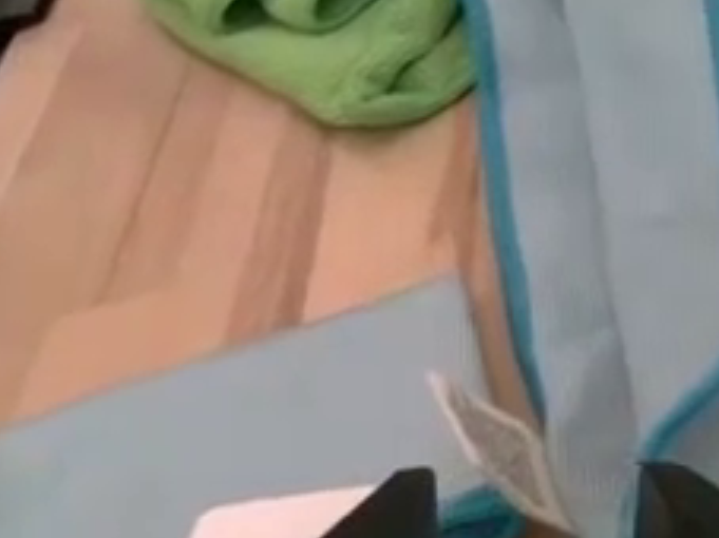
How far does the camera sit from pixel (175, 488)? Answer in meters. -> The depth is 0.24 meters.
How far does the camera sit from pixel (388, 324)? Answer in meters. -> The depth is 0.24 meters.
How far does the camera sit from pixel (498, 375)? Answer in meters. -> The depth is 0.22 meters.
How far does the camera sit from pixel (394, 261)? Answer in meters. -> The depth is 0.27 meters.
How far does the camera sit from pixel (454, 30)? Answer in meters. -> The depth is 0.31 meters.
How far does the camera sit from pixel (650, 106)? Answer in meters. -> The depth is 0.26 meters.
